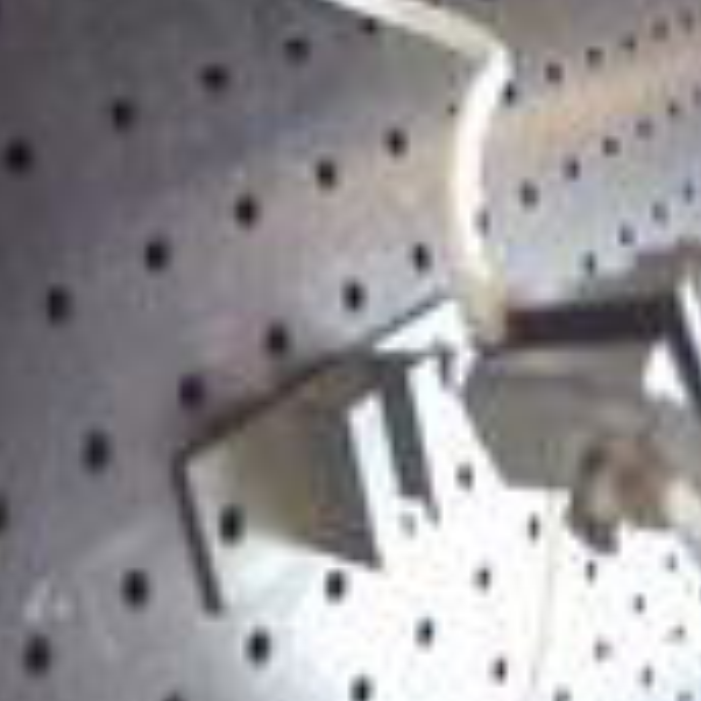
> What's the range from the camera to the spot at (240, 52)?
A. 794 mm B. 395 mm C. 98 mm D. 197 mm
D. 197 mm
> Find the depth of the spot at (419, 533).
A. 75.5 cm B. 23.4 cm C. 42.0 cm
B. 23.4 cm
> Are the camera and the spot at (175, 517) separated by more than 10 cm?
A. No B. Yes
B. Yes
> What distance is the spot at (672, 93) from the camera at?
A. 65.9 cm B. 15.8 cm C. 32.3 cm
C. 32.3 cm
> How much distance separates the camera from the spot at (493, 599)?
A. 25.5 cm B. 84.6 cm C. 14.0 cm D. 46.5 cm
A. 25.5 cm
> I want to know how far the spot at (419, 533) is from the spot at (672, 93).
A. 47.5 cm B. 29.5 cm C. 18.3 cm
C. 18.3 cm
